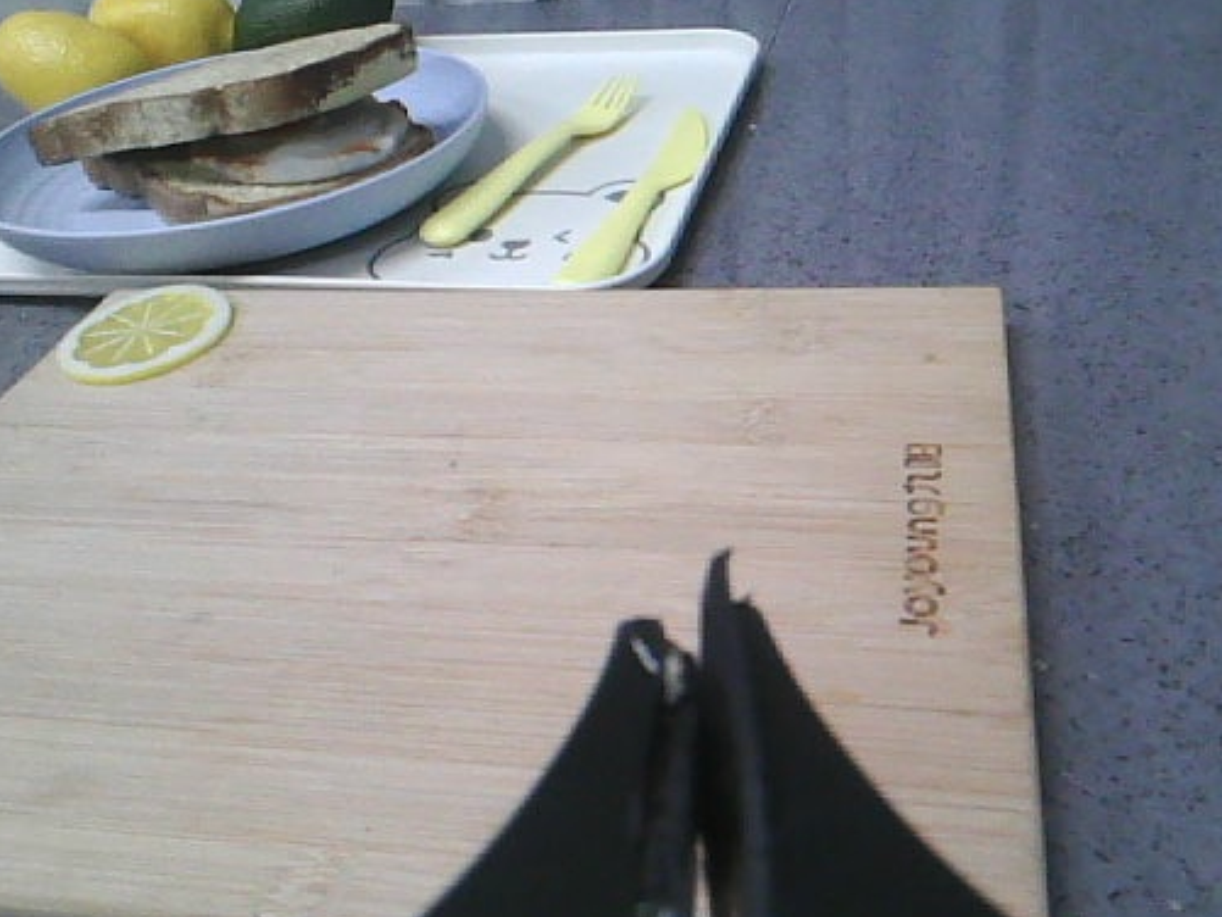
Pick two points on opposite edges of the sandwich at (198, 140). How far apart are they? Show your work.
Real size ≈ 13.3 cm
Opposite edges: (82, 165), (392, 100)
Apparent size = √((392 - 82)² + (165 - 100)²) = 317 px
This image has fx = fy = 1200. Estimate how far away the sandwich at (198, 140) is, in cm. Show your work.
Distance = focal length · real size / apparent size = 1200 · 13.3 / 317 = 50.3 cm
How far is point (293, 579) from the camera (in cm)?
31.7
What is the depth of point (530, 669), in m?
0.282
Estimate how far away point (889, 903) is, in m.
0.068
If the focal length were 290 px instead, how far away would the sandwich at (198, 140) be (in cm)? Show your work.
Distance = focal length · real size / apparent size = 290 · 13.3 / 317 = 12.2 cm
